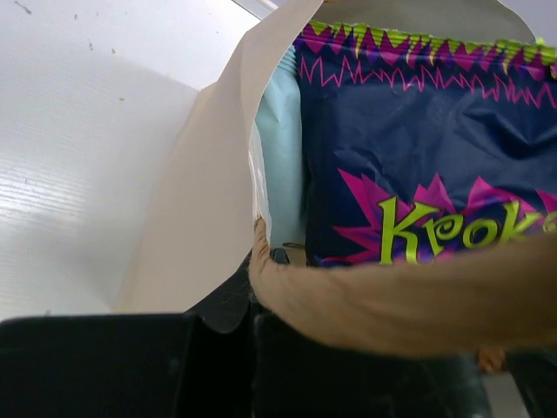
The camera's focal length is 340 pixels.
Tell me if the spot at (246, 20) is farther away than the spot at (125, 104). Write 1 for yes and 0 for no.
1
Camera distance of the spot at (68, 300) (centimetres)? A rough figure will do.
The spot at (68, 300) sits about 31 cm away.
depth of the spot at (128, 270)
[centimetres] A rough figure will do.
About 34 cm from the camera.
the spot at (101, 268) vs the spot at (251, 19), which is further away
The spot at (251, 19) is farther.
